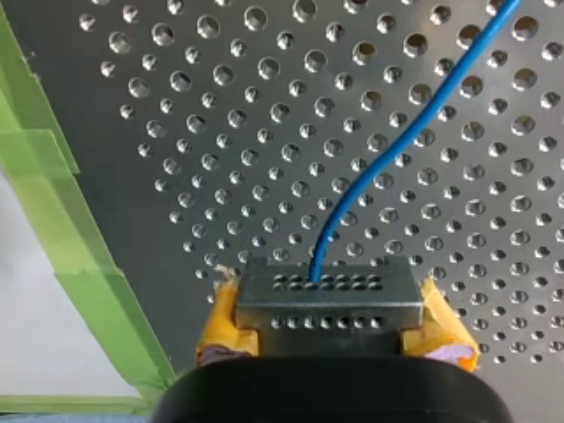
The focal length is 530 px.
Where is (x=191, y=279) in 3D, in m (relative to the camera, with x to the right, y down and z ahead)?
(-0.053, 0.040, 0.312)

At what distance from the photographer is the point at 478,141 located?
0.23m

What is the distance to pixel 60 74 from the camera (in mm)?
247

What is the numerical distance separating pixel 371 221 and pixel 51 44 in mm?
164

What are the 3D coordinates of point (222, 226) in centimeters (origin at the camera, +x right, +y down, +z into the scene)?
(-3.1, 0.8, 28.3)

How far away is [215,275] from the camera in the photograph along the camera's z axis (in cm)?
30.6

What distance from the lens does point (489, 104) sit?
216mm

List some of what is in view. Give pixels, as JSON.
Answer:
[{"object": "blue cable", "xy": [383, 159]}]

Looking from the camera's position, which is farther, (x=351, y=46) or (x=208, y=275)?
(x=208, y=275)

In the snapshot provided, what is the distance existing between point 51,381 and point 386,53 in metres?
0.35

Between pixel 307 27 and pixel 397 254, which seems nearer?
pixel 307 27

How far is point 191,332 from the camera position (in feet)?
1.12

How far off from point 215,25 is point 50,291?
0.21 m

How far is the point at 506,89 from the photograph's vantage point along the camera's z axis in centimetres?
21.1

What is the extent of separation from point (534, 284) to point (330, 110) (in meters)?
0.14

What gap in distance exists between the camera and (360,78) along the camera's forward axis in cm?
22.0

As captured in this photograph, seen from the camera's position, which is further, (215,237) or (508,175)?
(215,237)

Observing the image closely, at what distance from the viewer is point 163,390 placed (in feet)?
1.28
